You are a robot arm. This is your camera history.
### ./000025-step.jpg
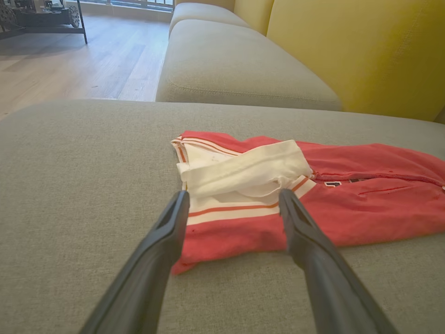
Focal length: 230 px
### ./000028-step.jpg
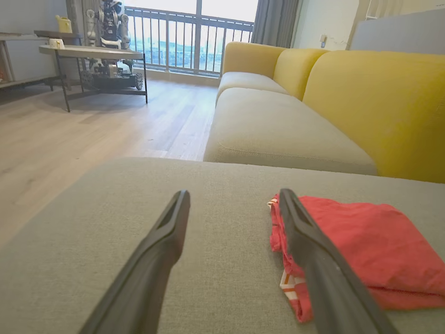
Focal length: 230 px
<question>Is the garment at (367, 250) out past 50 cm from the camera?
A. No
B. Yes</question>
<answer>A</answer>
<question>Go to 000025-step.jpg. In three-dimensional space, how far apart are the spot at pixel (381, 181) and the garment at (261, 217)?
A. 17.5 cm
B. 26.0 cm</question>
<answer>A</answer>
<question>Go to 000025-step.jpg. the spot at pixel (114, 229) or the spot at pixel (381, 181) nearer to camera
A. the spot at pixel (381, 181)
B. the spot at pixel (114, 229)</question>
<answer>B</answer>
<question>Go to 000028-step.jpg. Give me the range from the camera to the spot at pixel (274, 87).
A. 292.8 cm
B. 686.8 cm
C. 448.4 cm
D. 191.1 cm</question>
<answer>D</answer>
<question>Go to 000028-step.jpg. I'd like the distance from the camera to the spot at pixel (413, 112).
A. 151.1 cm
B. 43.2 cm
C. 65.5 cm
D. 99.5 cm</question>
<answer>C</answer>
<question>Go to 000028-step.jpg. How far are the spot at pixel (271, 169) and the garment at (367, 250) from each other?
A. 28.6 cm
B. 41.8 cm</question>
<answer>A</answer>
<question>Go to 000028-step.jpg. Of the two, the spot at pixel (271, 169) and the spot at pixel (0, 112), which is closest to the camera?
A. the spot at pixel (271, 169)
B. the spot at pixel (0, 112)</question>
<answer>A</answer>
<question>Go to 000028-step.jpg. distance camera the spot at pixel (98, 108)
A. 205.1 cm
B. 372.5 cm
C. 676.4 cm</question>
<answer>A</answer>
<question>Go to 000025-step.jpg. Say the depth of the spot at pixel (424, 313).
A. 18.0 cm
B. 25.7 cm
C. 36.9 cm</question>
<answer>A</answer>
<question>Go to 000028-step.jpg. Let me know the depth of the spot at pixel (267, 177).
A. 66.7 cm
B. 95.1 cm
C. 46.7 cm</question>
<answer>C</answer>
